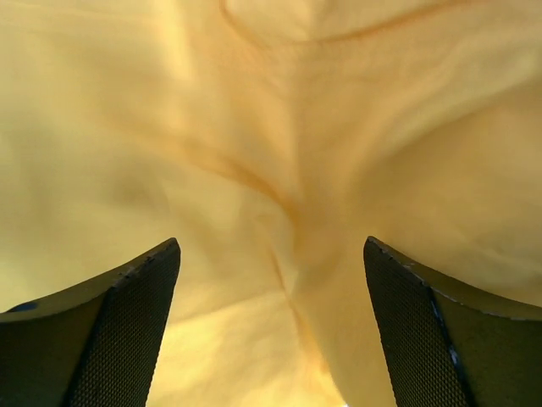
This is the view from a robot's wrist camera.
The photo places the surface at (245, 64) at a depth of 18.2cm.
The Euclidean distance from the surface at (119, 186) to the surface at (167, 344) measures 8.8cm.
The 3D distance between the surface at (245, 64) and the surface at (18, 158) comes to 11.7cm.
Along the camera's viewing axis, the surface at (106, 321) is 8.5cm out.
